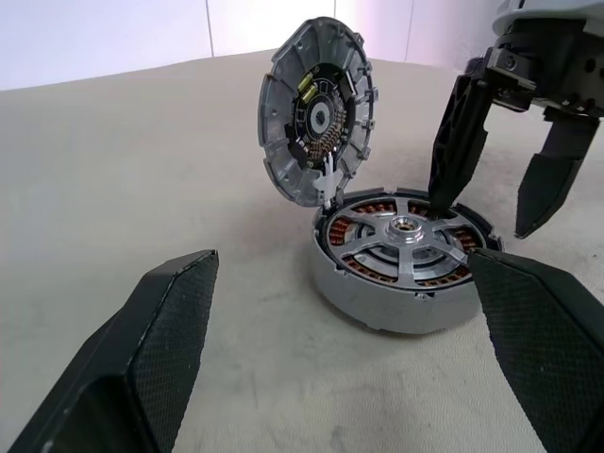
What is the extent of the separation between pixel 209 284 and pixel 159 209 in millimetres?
178

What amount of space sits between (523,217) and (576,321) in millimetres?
172

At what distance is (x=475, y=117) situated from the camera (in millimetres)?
176

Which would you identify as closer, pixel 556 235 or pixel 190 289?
pixel 190 289

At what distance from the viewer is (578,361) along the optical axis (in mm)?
62

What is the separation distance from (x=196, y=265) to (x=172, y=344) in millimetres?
21

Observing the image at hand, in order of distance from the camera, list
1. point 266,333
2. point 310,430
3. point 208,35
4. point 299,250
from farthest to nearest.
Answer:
point 208,35 > point 299,250 > point 266,333 > point 310,430

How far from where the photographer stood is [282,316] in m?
0.175

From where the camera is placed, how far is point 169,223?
0.792ft

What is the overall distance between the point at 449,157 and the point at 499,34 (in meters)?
0.075

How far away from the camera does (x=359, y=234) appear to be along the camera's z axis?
190 millimetres

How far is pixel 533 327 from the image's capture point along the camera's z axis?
73 millimetres

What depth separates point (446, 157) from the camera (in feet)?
0.614

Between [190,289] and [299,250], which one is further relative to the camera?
[299,250]

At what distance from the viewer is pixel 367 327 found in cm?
17.0

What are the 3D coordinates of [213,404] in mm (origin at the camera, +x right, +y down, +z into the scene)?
(-33, 66, 139)

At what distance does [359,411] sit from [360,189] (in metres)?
0.169

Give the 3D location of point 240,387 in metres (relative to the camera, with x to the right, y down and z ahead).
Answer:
(-0.025, 0.062, 0.145)

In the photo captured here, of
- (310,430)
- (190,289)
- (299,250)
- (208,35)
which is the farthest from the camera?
(208,35)

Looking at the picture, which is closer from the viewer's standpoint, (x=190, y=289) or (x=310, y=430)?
(x=190, y=289)

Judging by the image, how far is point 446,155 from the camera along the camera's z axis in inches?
7.37

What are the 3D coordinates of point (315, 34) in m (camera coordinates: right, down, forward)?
(0.005, -0.080, 0.151)

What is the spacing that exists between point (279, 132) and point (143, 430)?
0.122 m
